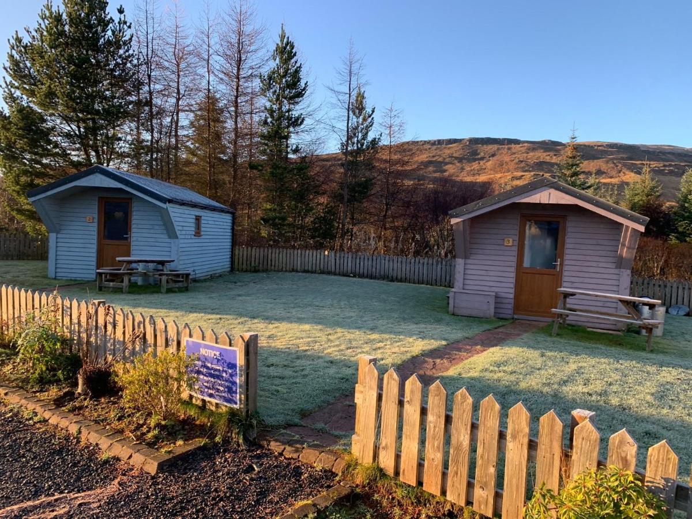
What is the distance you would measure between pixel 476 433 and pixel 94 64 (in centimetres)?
2582

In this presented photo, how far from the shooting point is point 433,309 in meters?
11.3

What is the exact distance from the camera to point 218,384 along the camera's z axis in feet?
12.9

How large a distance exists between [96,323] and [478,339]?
5.97 m

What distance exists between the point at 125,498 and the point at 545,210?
977 cm

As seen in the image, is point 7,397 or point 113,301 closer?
point 7,397

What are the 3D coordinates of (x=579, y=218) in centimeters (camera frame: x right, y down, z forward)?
(519, -92, 988)

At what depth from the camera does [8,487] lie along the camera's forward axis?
2988mm

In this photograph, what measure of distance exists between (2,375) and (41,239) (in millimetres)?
20140

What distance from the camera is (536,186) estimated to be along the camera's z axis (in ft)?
31.9

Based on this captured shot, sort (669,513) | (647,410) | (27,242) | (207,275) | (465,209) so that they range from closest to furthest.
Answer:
1. (669,513)
2. (647,410)
3. (465,209)
4. (207,275)
5. (27,242)

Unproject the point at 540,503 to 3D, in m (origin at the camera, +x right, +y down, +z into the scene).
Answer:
(0.95, 1.19, 2.17)

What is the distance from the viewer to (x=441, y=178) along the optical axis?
37.8 metres

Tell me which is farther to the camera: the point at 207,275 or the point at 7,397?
the point at 207,275

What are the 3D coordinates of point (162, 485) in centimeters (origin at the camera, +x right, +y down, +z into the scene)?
(-124, 153, 301)

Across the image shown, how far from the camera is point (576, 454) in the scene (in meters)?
2.32

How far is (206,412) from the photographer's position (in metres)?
3.98

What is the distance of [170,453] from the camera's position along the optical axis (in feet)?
11.0

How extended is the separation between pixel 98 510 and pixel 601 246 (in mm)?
10116

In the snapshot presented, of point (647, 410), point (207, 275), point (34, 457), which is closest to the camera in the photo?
point (34, 457)

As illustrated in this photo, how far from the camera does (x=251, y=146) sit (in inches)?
947

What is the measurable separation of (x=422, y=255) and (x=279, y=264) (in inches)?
302
